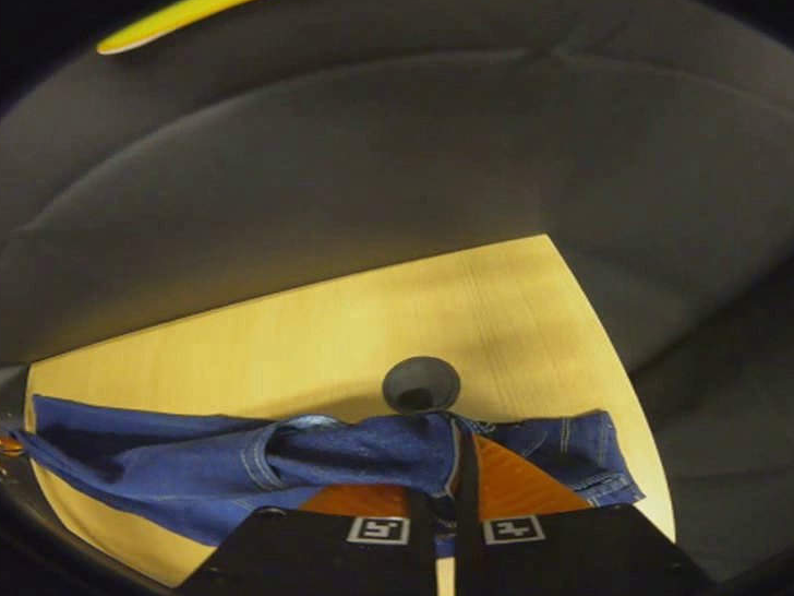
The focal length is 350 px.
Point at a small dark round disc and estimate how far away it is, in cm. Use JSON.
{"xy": [421, 384], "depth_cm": 22.4}
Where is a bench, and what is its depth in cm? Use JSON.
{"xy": [350, 333], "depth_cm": 25.4}
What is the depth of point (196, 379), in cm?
24.0
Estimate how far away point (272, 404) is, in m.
0.223
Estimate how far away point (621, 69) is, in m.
0.132
